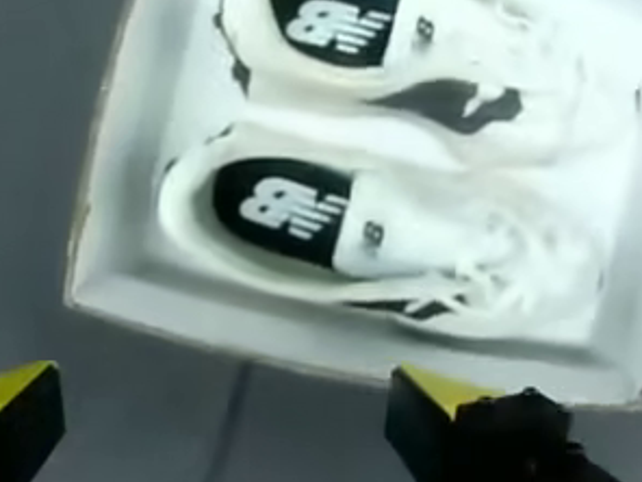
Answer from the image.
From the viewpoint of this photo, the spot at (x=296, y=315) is 0.261 metres away.
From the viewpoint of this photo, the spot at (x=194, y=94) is 0.296 metres away.
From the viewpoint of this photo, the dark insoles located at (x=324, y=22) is 0.256 metres away.
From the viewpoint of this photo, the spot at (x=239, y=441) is 0.338 metres away.
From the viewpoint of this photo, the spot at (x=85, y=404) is 0.330 metres away.
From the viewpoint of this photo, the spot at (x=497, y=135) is 0.272 metres away.
